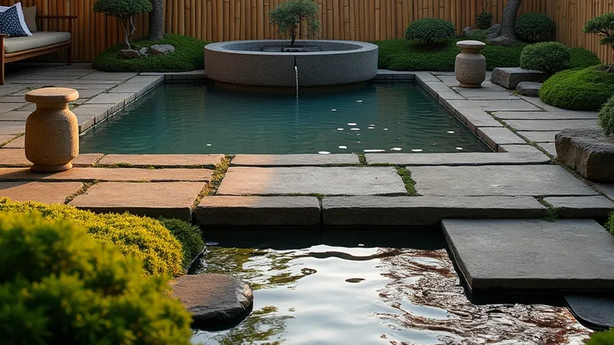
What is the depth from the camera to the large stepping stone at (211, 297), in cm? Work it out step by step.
Edge pixels: (172, 294), (253, 294)
Actual size across the line of sight ≈ 30.7 cm
Apparent size = 253 - 172 = 81 px
Focal length ≈ 790 px
Depth = focal length * actual size / apparent size = 790 * 30.7 / 81 = 299.4 cm
